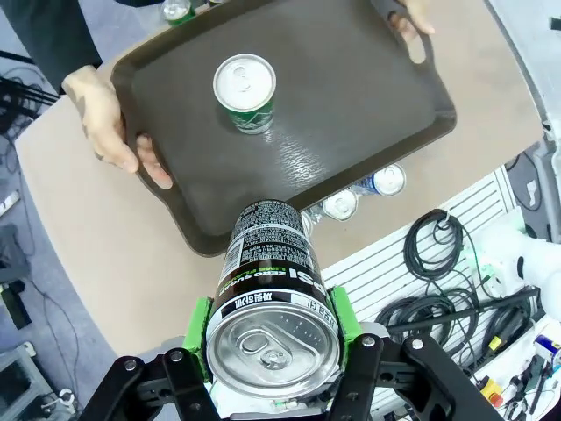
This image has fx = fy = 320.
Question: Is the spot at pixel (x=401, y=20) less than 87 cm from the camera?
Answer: yep

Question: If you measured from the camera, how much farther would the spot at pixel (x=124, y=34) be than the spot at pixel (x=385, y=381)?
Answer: 124.8 cm

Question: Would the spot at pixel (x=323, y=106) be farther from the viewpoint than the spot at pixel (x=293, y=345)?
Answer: yep

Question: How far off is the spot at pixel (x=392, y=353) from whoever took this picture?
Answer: 10.5 cm

